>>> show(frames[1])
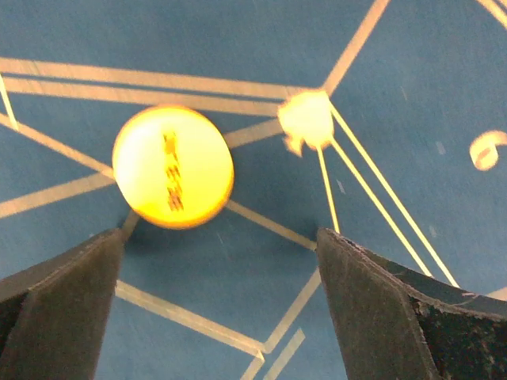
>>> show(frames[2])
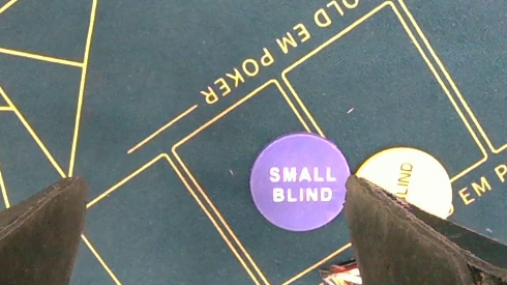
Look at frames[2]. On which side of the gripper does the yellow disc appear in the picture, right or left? Right.
